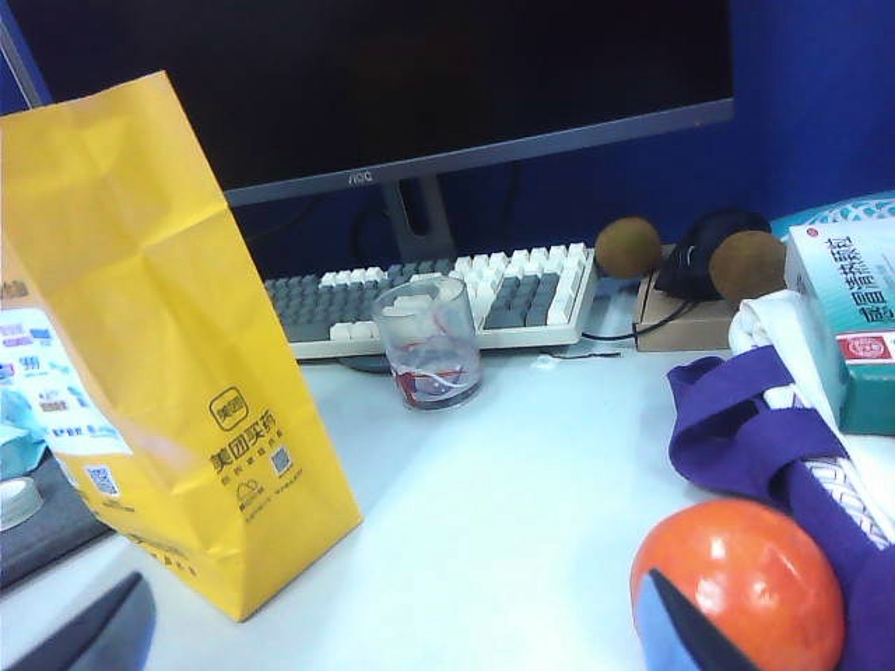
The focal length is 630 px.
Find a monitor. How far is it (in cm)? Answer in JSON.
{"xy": [312, 97], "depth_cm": 55.5}
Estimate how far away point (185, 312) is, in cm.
32.1
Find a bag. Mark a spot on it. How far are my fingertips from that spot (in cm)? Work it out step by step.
Where the fingertips would meet: pixel (396, 581), depth ~ 9.6 cm
Bag: pixel (147, 355), depth ~ 31.0 cm
Ahead = object depth - fingertip depth = 31.0 - 9.6 = 21.4 cm
Right of the fingertips ~ -14.1 cm
Down from the fingertips ~ -2.6 cm
Total distance = sqrt(ahead**2 + right**2 + down**2) = sqrt(21.4**2 + (-14.1)**2 + (-2.6)**2) = 25.8 cm
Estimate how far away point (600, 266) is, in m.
0.616
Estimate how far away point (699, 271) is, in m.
0.514
